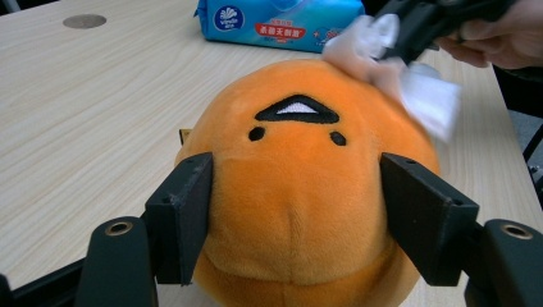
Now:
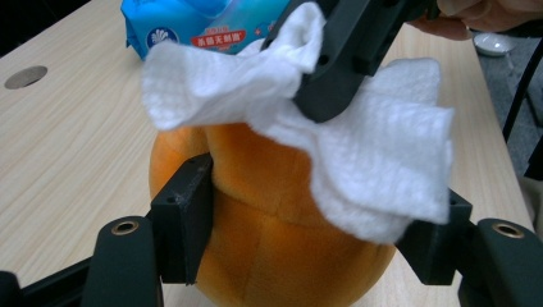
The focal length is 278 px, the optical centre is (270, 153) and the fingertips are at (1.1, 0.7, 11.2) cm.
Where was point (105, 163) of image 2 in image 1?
[160, 107]
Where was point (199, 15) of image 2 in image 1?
[270, 5]
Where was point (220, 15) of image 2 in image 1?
[289, 10]
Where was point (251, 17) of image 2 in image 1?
[314, 19]
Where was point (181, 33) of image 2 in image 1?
[248, 17]
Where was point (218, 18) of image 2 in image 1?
[286, 12]
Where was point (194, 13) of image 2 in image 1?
[267, 1]
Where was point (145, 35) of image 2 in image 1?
[215, 9]
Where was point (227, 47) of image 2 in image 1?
[284, 41]
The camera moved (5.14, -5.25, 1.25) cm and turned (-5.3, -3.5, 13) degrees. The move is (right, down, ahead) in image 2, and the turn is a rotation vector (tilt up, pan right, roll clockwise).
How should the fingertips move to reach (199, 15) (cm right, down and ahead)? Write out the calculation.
Match in image 1: (270, 5)
Lens distortion: small
With the camera's turn undone = (270, 5) rotated by (5.3, 3.5, -13) degrees = (249, -27)
Disparity in x = 249 − 199 = 50 px
Pixels from centre = 249 − 270 = -21 px
Depth = (focal length × move right − pixels from centre × move ahead) / disparity = (278 × 5.14 − (-21) × 1.25) / 50 = (1428.92 − (-26.25)) / 50 = 1455.17 / 50 = 29.1 cm
Right of the camera = (x − centre x) × depth / focal length = (199 − 270) × 29.1 / 278 = -7.4 cm
Down from the camera = (y − centre y) × depth / focal length = (15 − 153) × 29.1 / 278 = -14.4 cm
Offset = (right, down, depth) − fingertips = (-7.4, -14.4, 29.1) − (1.1, 0.7, 11.2) = (-8.5, -15.1, 17.9) cm
Would closing now pinch that exact spot? no
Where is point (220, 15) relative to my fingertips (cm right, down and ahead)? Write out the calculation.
Match in image 1: (289, 10)
Lens distortion: small
With the camera's turn undone = (289, 10) rotated by (5.3, 3.5, -13) degrees = (270, -27)
Disparity in x = 270 − 220 = 50 px
Pixels from centre = 270 − 270 = 0 px
Depth = (focal length × move right − pixels from centre × move ahead) / disparity = (278 × 5.14 − 0 × 1.25) / 50 = (1428.92 − 0) / 50 = 1428.92 / 50 = 28.6 cm
Right of the camera = (x − centre x) × depth / focal length = (220 − 270) × 28.6 / 278 = -5.1 cm
Down from the camera = (y − centre y) × depth / focal length = (15 − 153) × 28.6 / 278 = -14.2 cm
Offset = (right, down, depth) − fingertips = (-5.1, -14.2, 28.6) − (1.1, 0.7, 11.2) = (-6.2, -14.9, 17.4) cm
Would closing now pinch that exact spot? no
